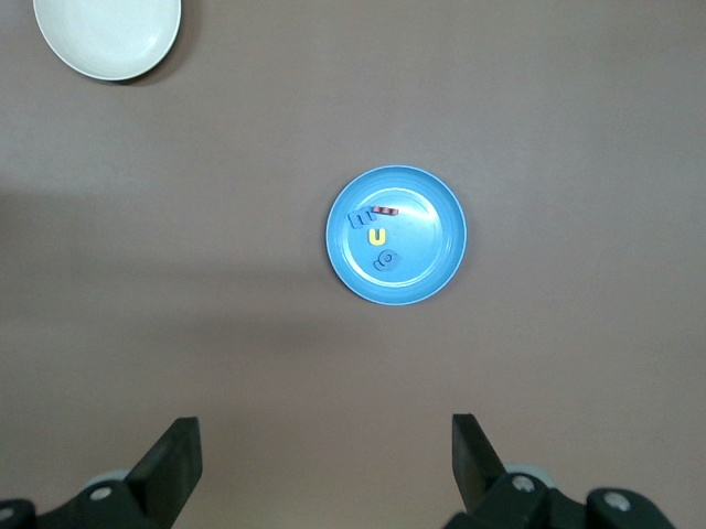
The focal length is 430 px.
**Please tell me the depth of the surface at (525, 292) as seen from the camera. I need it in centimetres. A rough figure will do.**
Roughly 63 cm

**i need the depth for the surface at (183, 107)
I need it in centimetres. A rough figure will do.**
Roughly 61 cm

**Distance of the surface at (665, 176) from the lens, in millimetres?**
Roughly 610 mm

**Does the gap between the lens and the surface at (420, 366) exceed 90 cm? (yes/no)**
No

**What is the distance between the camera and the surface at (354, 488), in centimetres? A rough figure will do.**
Roughly 67 cm

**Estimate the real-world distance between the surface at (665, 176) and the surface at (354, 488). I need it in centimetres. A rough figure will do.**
Roughly 66 cm

